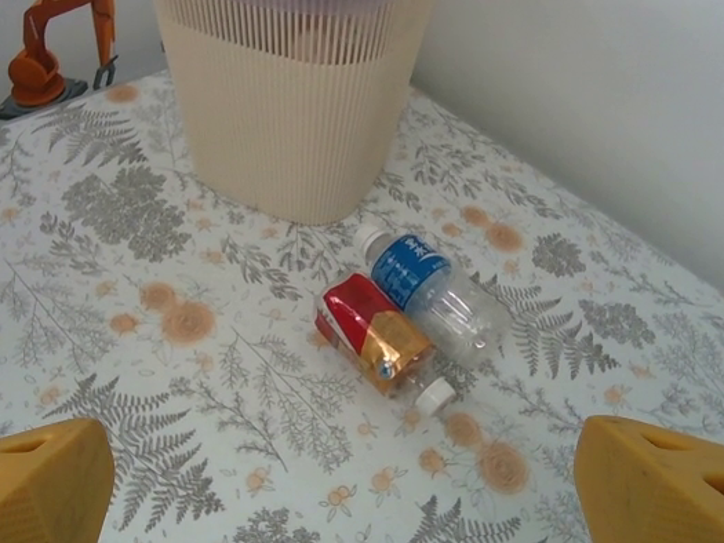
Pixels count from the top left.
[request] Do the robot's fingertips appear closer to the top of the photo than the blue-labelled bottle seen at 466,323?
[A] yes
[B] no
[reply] B
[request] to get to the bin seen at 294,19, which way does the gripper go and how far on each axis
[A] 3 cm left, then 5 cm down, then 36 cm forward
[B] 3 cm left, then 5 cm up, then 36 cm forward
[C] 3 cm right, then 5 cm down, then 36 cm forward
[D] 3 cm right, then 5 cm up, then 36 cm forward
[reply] B
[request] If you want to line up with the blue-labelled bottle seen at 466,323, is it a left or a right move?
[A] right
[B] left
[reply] A
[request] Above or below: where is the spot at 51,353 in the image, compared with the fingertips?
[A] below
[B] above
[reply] B
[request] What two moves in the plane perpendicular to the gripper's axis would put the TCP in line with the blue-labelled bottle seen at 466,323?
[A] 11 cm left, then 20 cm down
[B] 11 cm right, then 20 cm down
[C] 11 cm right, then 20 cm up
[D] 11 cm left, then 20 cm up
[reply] B
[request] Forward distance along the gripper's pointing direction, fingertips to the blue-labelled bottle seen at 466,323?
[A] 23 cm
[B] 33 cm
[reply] B
